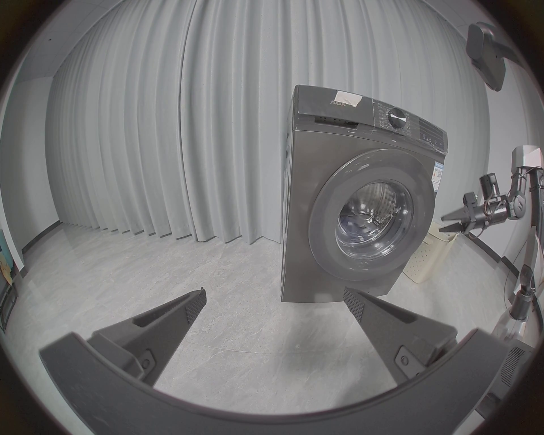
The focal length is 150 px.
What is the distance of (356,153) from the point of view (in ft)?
1.16

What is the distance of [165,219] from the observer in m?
1.07

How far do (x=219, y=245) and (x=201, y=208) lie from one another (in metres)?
0.31

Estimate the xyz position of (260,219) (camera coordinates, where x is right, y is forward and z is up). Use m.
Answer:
(-0.078, 1.072, -0.019)

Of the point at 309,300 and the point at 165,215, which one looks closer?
the point at 309,300

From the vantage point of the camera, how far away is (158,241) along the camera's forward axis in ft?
3.53

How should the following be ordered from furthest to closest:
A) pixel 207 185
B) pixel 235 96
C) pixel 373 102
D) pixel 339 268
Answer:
pixel 207 185, pixel 235 96, pixel 339 268, pixel 373 102

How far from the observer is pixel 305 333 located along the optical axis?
0.51 metres

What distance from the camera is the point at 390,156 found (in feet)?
1.14

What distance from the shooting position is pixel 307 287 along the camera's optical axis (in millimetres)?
589

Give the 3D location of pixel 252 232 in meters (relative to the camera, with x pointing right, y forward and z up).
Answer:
(-0.138, 1.069, -0.117)

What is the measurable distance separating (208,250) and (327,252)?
0.87 m

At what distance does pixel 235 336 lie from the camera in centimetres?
50.0

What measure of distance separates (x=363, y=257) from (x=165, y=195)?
125.8cm

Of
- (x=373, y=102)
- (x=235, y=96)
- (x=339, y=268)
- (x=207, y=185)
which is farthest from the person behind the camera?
(x=207, y=185)

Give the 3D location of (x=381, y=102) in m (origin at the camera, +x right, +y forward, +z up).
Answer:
(0.310, 0.285, 0.322)

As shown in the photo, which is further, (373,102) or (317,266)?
(317,266)

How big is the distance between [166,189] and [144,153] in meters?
0.32

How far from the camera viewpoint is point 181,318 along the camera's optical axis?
0.213 ft

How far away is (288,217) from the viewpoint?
457 mm

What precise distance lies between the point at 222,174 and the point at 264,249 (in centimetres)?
59.3

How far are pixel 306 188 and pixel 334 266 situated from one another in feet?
1.02

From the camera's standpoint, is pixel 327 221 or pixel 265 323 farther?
pixel 265 323
